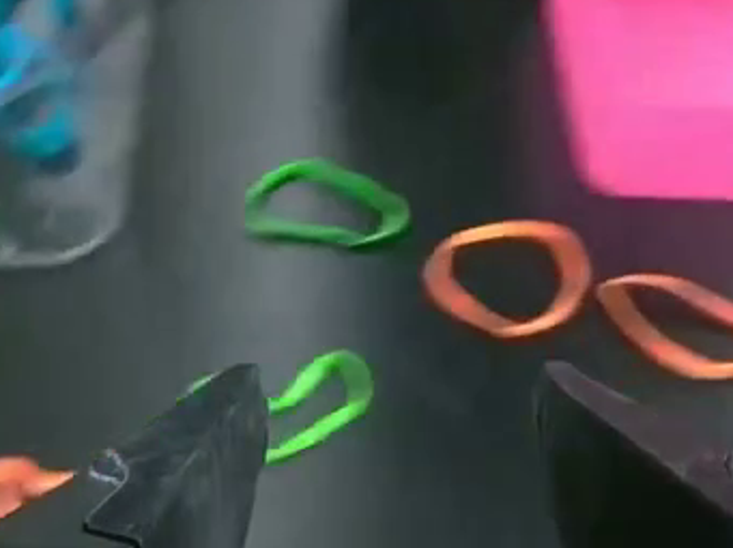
left or right of the jaws: the pink basket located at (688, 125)

Right.

By how much should the gripper move forward to bring its tips level with the pink basket (cm)?

19.2 centimeters.

